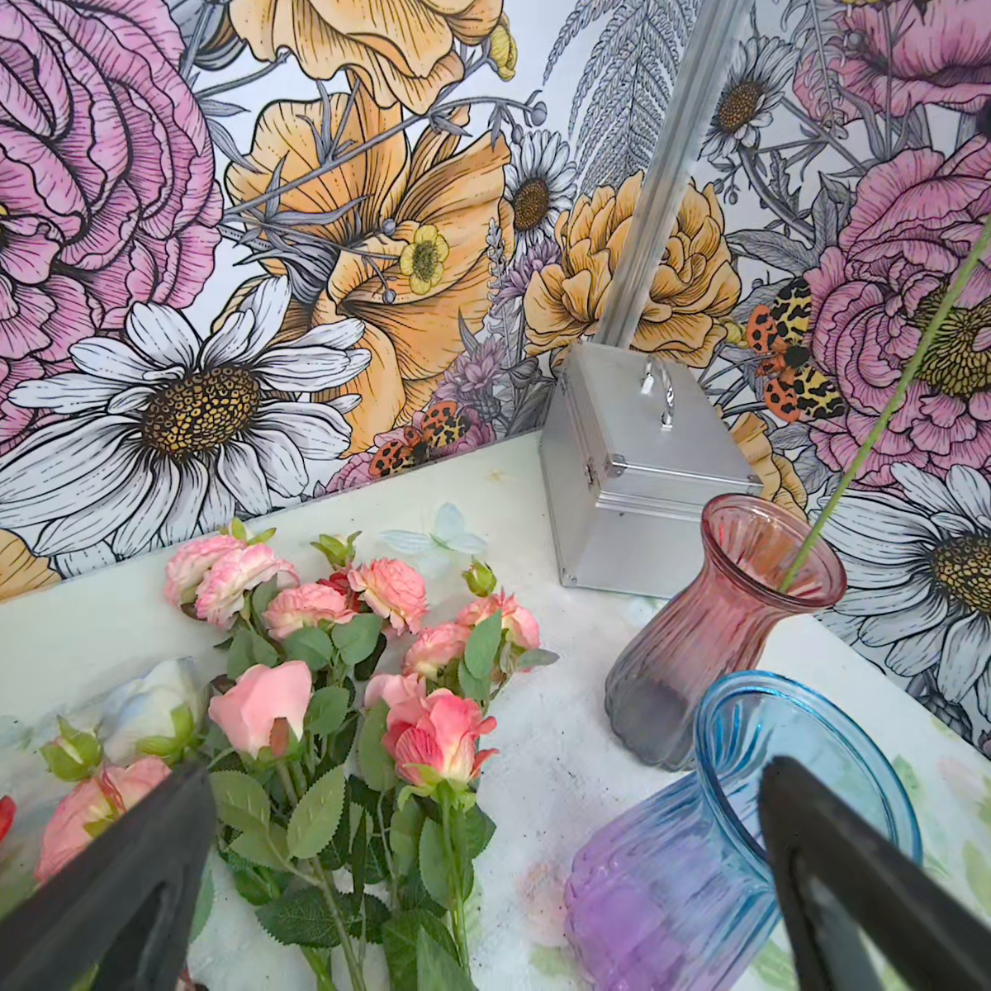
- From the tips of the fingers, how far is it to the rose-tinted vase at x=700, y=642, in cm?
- 36.1 centimetres
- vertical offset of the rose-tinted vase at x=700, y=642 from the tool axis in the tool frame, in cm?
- down by 20.0 centimetres
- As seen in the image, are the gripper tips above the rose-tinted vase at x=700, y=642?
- no
